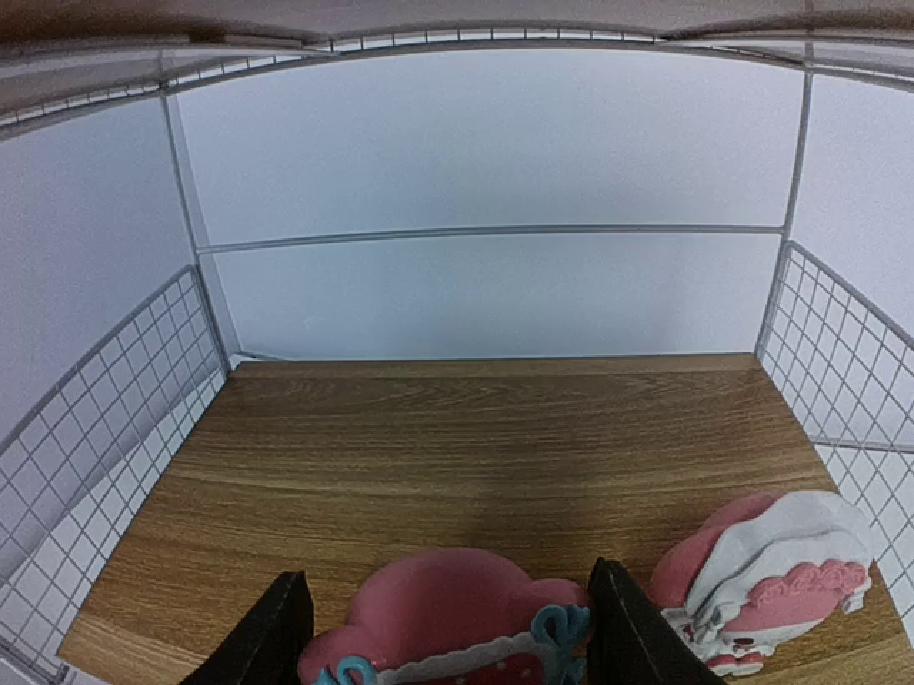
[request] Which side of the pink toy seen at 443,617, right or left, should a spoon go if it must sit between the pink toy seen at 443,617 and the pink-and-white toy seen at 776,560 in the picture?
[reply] Right.
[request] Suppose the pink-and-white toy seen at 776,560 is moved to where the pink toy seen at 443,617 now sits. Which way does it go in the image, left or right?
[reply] Left.
